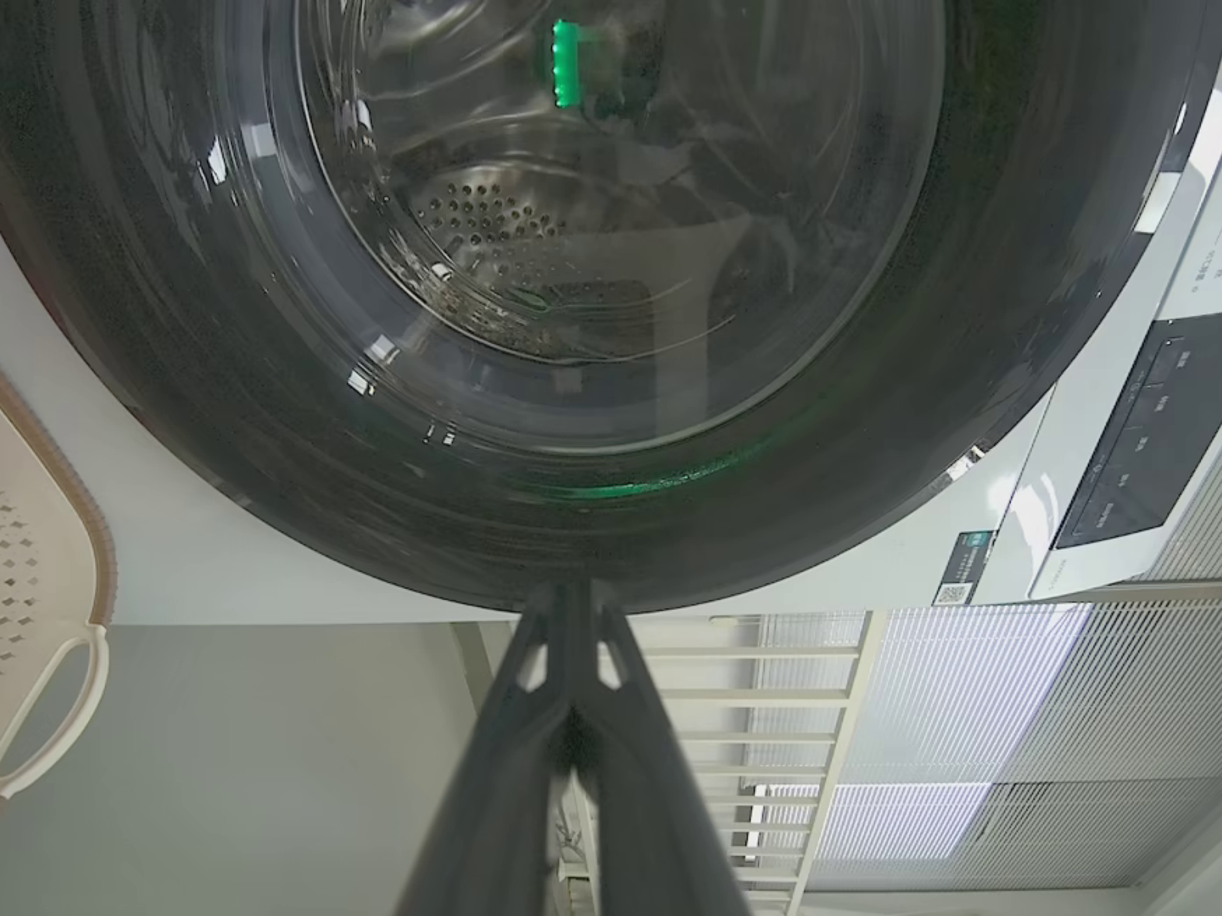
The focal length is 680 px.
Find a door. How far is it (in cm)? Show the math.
Position in the image: (137, 280)
Edge pixels: (46, 305), (1110, 305)
Size in the image = 1110 - 46 = 1064 px
True size ~ 47.0 cm
Distance = focal length * true size / size in the image = 680 * 47.0 / 1064 = 30.0 cm
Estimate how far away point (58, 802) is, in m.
0.536
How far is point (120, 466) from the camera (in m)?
0.415
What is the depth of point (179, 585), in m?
0.479
